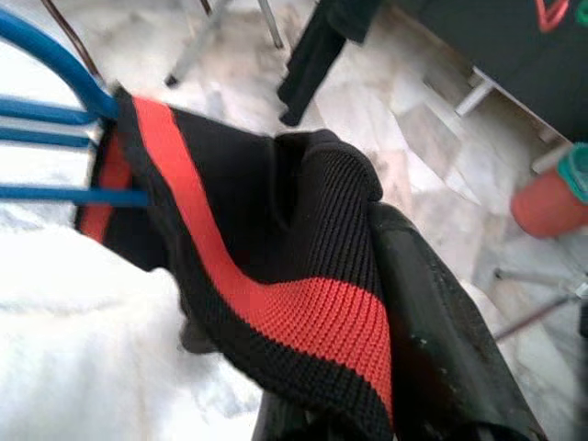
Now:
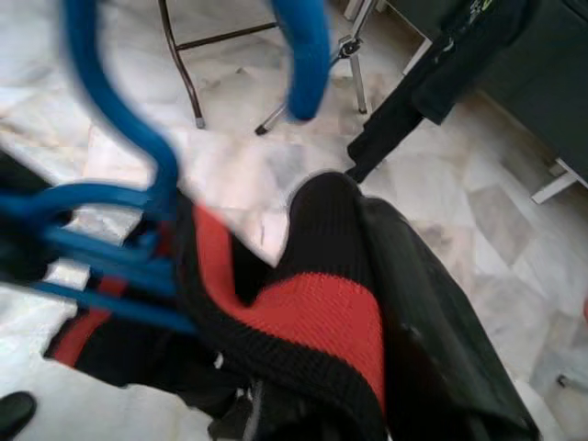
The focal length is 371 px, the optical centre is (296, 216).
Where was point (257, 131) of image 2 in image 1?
[167, 83]
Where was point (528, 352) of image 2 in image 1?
[468, 255]
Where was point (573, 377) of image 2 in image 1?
[507, 268]
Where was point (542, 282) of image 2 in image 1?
[473, 189]
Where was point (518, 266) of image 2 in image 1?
[451, 179]
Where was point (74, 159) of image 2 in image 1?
out of view
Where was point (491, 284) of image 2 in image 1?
[429, 200]
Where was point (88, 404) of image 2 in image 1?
[40, 406]
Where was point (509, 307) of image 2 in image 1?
[447, 218]
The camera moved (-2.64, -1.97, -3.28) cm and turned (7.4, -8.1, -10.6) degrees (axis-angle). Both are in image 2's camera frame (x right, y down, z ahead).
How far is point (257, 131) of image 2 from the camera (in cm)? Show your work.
In image 1: (167, 83)
Lens distortion: small
Without the rotation = (167, 83) rotated by (-7.4, 8.1, 10.6) degrees = (247, 123)
Parallax in x = 247 − 257 = -10 px
Pixels from centre = 247 − 296 = -49 px
Depth = (focal length × move right − pixels from centre × move ahead) / parallax = (371 × (-2.64) − (-49) × (-3.28)) / (-10) = (-979.44 − 160.72) / (-10) = -1140.16 / (-10) = 114.0 cm
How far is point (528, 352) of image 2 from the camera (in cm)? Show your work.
In image 1: (468, 255)
Lens distortion: small
Without the rotation = (468, 255) rotated by (-7.4, 8.1, 10.6) degrees = (526, 349)
Parallax in y = 349 − 352 = -3 px, too small to triangulate
Estimated depth ≈ 105.0 cm
